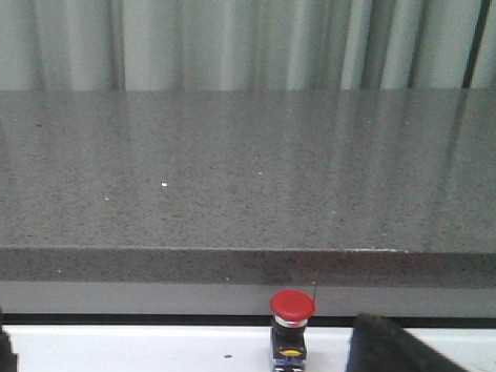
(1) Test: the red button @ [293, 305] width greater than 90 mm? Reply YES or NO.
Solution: NO.
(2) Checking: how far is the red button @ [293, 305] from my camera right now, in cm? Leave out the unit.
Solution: 45.1
